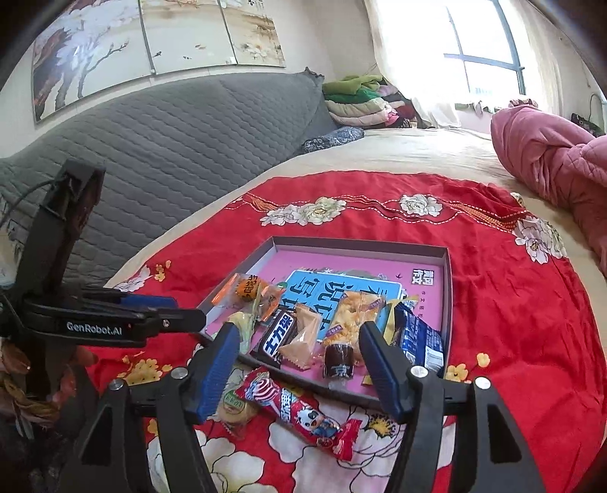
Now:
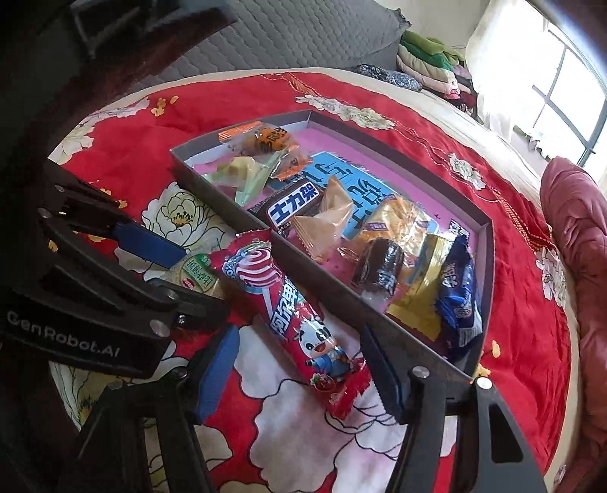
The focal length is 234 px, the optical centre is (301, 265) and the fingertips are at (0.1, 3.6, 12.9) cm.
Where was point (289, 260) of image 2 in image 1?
[284, 377]
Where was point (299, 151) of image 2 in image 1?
[272, 287]
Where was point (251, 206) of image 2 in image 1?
[252, 347]
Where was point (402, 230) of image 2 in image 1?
[355, 321]
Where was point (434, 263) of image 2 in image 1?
[387, 334]
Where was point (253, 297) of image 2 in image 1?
[267, 407]
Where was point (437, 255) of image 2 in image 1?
[390, 325]
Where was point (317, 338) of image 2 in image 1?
[310, 418]
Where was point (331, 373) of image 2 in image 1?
[327, 436]
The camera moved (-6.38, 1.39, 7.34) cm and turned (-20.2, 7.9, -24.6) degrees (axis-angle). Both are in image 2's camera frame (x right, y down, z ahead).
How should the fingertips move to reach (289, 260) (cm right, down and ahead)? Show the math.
In image 1: (284, 377)
Lens distortion: too large to triangulate
Estimated depth ≈ 14.2 cm
Right of the camera = (x - centre x) · depth / focal length = (289 - 301) · 14.2 / 234 = -0.7 cm
Down from the camera = (y - centre y) · depth / focal length = (260 - 265) · 14.2 / 234 = -0.3 cm
Offset = (right, down, depth) - fingertips = (-0.7, -0.3, 14.2) - (0.1, 3.6, 12.9) = (-0.8, -3.9, 1.3) cm
Between the fingers? no
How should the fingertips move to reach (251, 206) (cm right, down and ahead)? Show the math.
In image 1: (252, 347)
Lens distortion: too large to triangulate
Estimated depth ≈ 17.1 cm
Right of the camera ≈ -3.8 cm
Down from the camera ≈ -4.5 cm
Offset = (right, down, depth) - fingertips = (-3.8, -4.5, 17.1) - (0.1, 3.6, 12.9) = (-3.9, -8.1, 4.2) cm
Between the fingers? no
